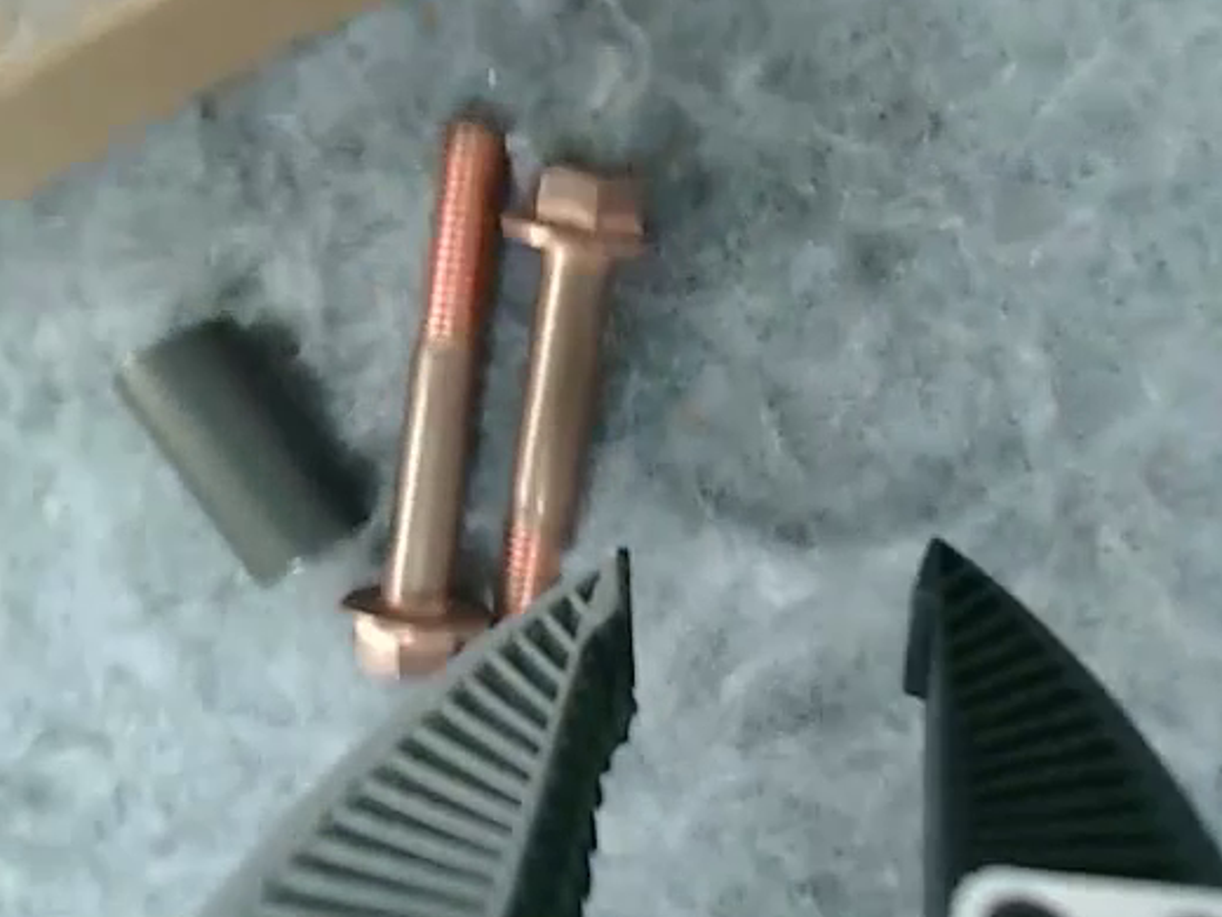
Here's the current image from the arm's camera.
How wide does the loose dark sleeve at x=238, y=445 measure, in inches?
0.9in.
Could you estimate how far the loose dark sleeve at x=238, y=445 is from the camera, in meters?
0.145m.
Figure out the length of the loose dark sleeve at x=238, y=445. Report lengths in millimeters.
35mm.
